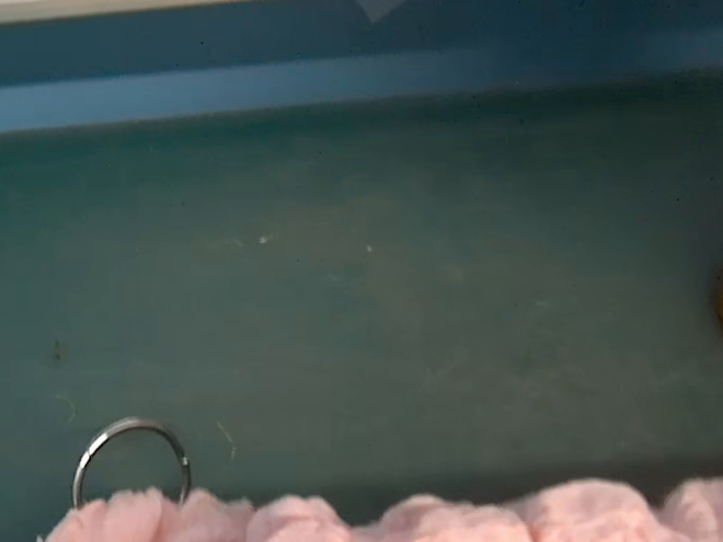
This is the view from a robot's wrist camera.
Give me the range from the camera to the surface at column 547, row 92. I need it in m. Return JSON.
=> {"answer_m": 0.424}
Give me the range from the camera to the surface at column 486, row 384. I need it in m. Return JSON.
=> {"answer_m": 0.268}
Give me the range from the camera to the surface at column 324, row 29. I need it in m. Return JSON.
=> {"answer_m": 0.416}
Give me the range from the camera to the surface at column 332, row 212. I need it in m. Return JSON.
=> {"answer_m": 0.337}
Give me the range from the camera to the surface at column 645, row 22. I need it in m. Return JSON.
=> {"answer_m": 0.447}
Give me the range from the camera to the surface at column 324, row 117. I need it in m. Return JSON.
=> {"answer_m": 0.398}
